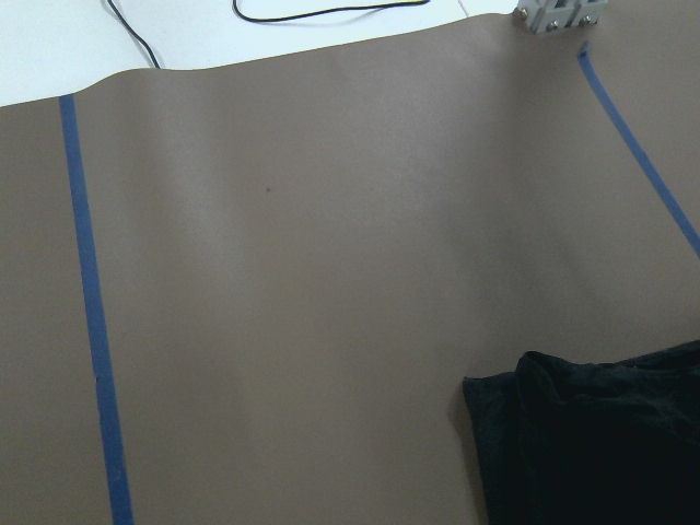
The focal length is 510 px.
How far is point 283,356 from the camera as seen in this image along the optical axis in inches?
11.90

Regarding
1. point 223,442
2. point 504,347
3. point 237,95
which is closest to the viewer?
point 223,442

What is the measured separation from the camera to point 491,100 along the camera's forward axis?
1.302 feet

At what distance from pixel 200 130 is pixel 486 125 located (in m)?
0.21

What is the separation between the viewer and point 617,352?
1.054 ft

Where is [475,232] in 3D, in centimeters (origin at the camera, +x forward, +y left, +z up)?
(34.8, -8.5, 2.3)

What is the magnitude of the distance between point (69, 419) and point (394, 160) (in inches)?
10.28

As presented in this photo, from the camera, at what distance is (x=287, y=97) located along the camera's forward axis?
382mm

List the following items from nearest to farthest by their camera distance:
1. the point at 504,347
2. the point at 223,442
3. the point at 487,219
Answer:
the point at 223,442 → the point at 504,347 → the point at 487,219

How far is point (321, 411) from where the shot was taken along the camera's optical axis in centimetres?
29.1

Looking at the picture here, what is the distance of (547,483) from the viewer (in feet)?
0.92

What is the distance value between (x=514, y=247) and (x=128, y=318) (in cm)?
25.2

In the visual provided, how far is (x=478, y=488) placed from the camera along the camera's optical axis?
0.28 meters

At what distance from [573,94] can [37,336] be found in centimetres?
41.7

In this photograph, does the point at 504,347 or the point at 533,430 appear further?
the point at 504,347

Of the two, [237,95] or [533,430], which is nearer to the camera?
[533,430]

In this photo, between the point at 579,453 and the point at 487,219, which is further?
the point at 487,219

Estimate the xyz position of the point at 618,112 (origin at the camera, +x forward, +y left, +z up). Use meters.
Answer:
(0.402, -0.212, 0.122)

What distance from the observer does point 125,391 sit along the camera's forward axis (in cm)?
28.7

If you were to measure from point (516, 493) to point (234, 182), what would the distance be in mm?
260

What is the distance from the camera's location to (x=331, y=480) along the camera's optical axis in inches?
10.88

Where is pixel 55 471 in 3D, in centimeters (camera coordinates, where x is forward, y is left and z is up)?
(26.8, 15.6, -10.9)
